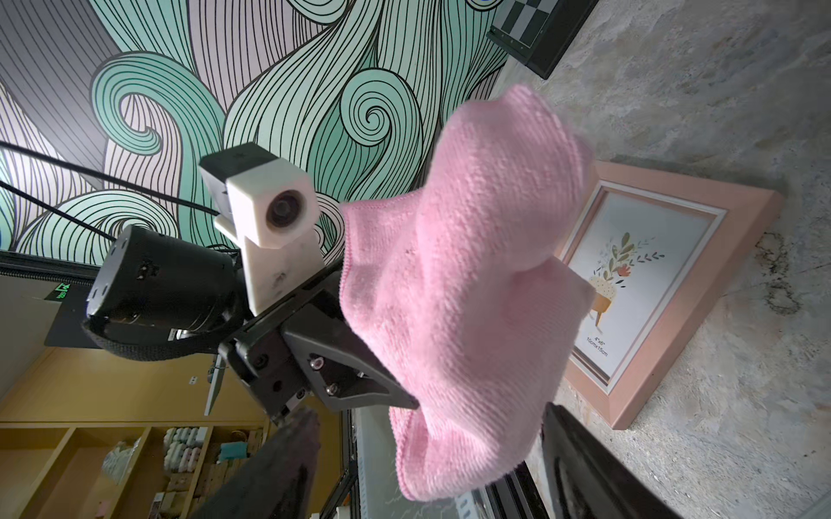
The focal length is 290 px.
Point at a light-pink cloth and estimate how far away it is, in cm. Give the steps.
Pixel: (425, 242)
Edge pixels: (461, 106), (473, 487)
Span in pixels = √((473 − 461)² + (487 − 106)²) = 381 px
Actual span ≈ 12.3 cm
Depth = focal length × actual span / span in pixels = 290 × 12.3 / 381 = 9.4 cm
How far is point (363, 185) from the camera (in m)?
0.63
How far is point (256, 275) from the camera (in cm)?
16.5
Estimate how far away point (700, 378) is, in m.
0.20
